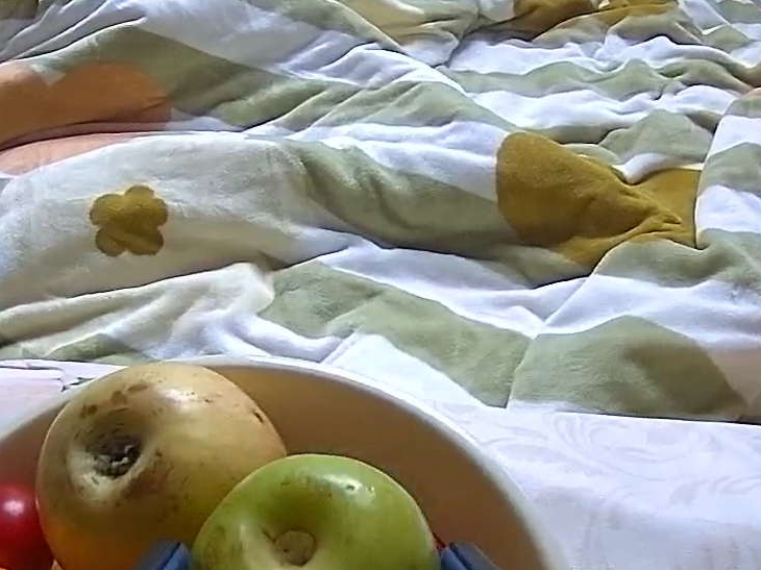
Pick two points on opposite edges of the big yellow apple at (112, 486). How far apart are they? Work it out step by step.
True size ≈ 6.4 cm
Edges: (50, 545), (227, 379)
Size in pixels = √((227 − 50)² + (545 − 379)²) = 243 px
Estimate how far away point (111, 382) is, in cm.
19.5
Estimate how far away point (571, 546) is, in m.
0.222
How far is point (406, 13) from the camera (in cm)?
82.5
